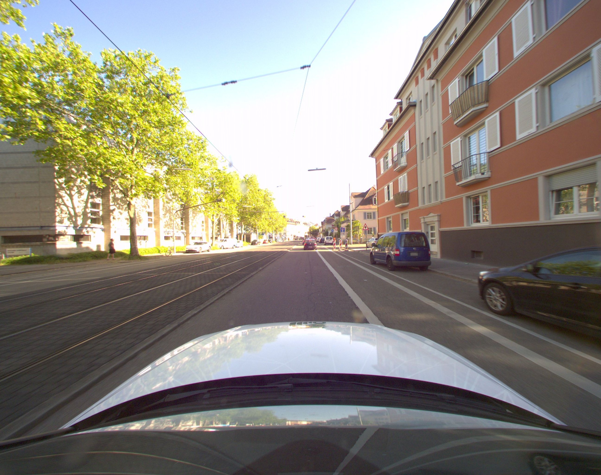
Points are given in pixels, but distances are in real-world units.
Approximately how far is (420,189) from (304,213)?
2935cm

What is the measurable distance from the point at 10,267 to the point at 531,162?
101 feet

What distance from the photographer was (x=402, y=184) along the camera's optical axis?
19032 mm

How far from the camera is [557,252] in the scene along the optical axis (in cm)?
359

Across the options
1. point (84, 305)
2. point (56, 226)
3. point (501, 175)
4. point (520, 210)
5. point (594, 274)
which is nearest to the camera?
point (594, 274)

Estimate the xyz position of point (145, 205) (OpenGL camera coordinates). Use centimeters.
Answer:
(-2017, 385, -2852)

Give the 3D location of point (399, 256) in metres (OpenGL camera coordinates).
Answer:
(4.21, -0.90, -9.98)

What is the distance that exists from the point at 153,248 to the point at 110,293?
25.4 m

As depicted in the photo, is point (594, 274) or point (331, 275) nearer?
point (594, 274)

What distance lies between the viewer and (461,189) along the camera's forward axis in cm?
1184

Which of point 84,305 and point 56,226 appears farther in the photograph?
point 56,226

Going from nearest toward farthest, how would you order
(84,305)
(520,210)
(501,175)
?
(84,305), (520,210), (501,175)

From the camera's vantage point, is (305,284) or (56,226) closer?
(305,284)

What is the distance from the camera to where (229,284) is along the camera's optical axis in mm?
7315

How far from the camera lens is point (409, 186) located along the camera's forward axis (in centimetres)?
1773

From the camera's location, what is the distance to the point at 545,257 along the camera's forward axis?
3757 millimetres

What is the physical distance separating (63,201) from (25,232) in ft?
12.0

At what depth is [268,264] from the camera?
13.1 metres

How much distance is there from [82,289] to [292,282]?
256 inches

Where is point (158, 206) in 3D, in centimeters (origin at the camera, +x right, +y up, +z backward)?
(-1956, 395, -3005)

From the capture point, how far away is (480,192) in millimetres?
10622

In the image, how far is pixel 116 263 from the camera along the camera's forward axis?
18.0 meters

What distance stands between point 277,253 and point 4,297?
16.7 metres
